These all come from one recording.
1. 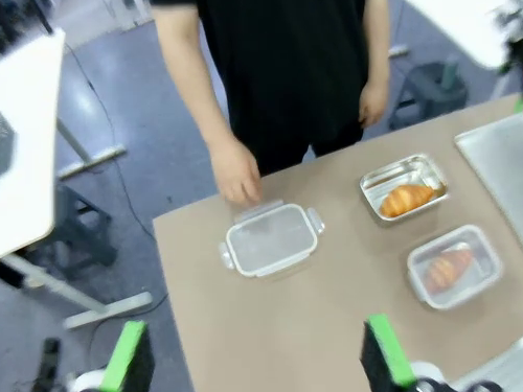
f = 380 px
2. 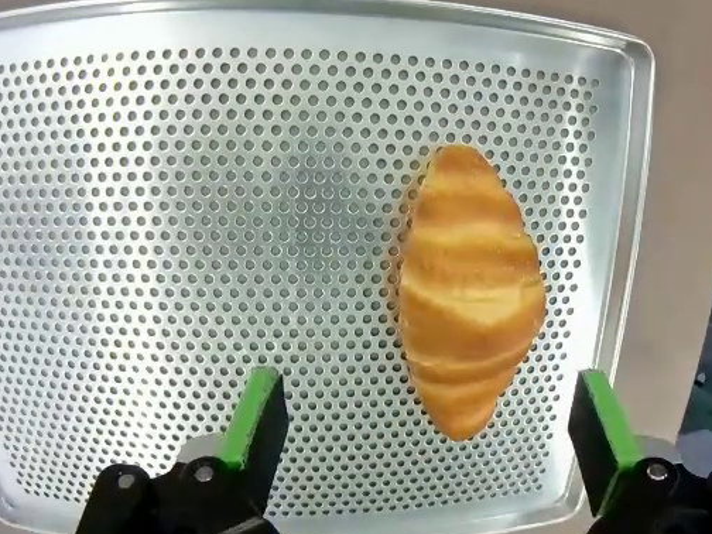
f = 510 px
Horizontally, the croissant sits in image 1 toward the right.
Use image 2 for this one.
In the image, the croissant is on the right.
